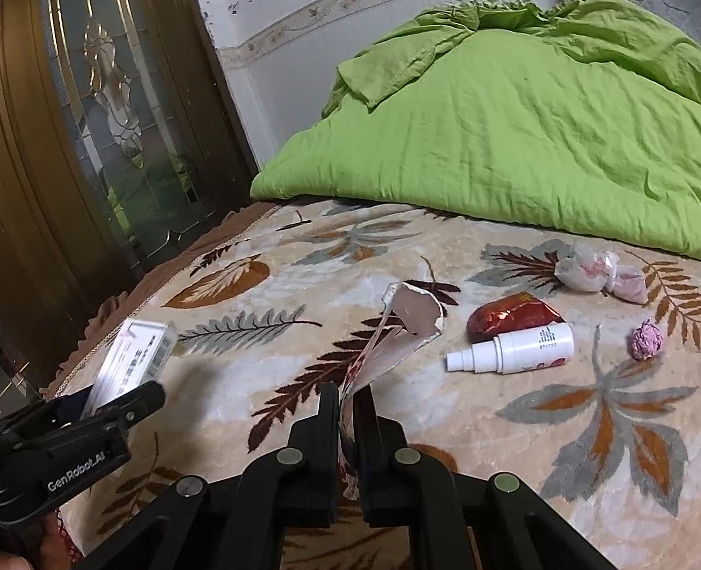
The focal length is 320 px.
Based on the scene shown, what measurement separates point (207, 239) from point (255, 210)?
4.88 inches

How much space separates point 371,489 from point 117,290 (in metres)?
0.956

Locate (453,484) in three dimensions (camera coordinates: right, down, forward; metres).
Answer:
(0.025, 0.047, 0.063)

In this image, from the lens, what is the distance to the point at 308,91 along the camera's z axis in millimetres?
914

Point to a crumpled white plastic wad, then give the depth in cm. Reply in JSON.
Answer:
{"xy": [592, 272], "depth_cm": 23.0}

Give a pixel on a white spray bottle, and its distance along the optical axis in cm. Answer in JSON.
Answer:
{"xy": [519, 350], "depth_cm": 19.7}

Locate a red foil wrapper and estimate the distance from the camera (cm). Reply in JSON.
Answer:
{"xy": [508, 319], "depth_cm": 21.8}

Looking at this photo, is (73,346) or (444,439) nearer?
(444,439)

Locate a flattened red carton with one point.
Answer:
[398,335]

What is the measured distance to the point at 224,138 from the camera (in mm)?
990

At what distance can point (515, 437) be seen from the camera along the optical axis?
166mm

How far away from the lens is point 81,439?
0.284 ft

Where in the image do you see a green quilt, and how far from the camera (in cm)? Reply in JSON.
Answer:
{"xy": [529, 130], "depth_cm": 38.4}

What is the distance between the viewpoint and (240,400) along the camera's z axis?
23.8 cm

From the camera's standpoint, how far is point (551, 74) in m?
0.376

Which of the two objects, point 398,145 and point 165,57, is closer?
point 398,145

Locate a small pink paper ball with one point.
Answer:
[647,341]

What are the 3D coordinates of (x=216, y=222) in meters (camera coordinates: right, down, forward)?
(-0.452, -0.219, 1.018)

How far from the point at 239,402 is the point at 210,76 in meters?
1.133

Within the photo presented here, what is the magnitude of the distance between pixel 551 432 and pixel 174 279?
1.829 ft

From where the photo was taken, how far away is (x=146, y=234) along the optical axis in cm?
81.5

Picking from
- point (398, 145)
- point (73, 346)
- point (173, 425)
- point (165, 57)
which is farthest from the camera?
point (165, 57)

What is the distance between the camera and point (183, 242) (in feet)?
3.031
